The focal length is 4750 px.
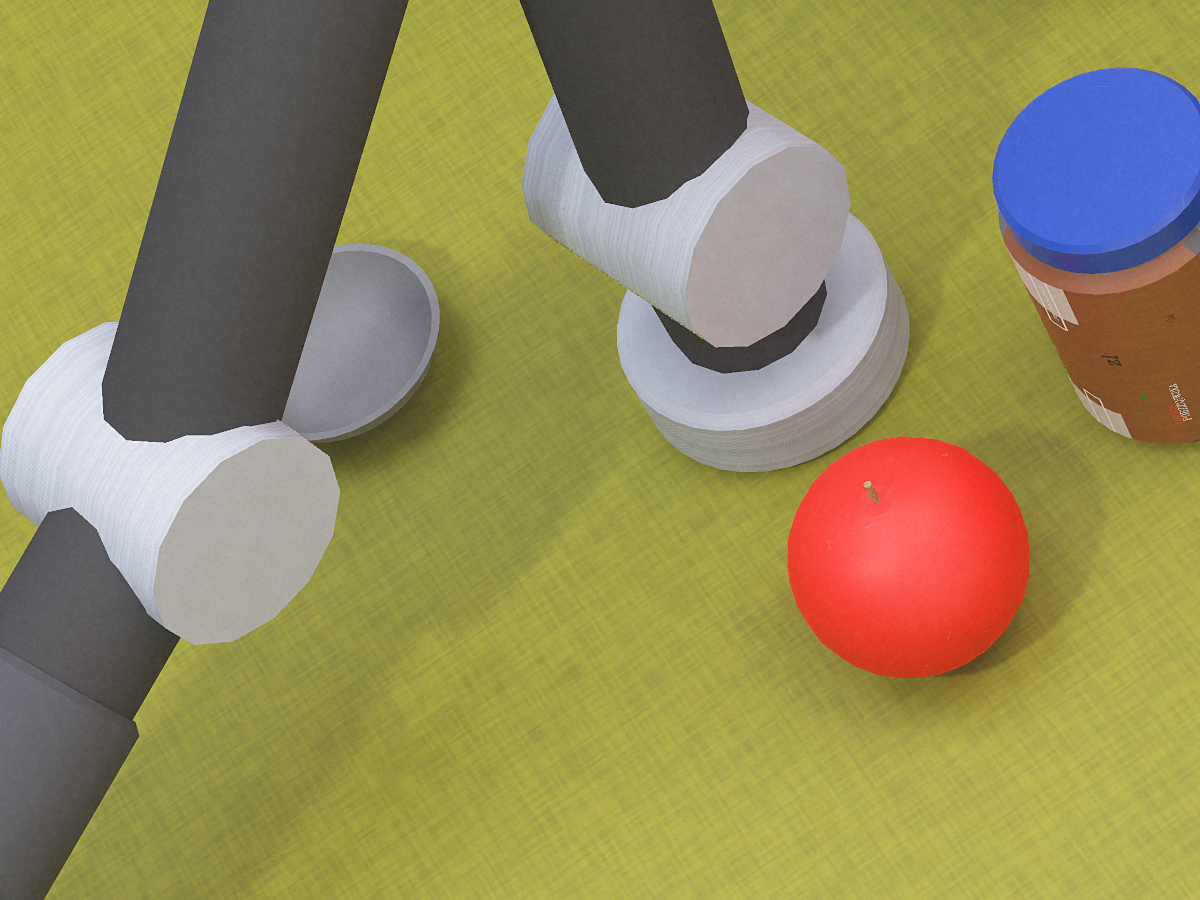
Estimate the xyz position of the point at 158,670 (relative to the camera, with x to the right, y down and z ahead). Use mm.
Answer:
(-137, 68, 1473)

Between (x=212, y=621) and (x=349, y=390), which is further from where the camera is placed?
(x=349, y=390)

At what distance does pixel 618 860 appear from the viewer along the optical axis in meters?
1.546

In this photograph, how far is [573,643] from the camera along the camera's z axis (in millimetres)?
1597

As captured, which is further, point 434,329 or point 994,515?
point 434,329

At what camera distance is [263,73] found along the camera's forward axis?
4.541 ft

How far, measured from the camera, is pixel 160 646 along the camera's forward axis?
4.809 ft

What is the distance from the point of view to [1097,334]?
1.502m

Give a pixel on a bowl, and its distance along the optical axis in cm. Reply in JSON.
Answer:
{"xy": [363, 344], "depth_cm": 169.0}

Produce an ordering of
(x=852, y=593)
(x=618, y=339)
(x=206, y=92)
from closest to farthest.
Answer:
(x=206, y=92), (x=852, y=593), (x=618, y=339)

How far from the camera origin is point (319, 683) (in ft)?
5.326

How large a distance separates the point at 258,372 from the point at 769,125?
7.76 inches

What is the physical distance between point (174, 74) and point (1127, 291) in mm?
463

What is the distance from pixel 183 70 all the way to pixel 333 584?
25.1 centimetres

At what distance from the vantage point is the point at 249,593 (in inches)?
57.94

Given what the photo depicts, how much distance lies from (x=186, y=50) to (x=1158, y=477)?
0.449 meters

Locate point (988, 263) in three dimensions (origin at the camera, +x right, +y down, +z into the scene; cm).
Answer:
(13.2, -6.4, 162.1)

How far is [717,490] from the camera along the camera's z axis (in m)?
1.610
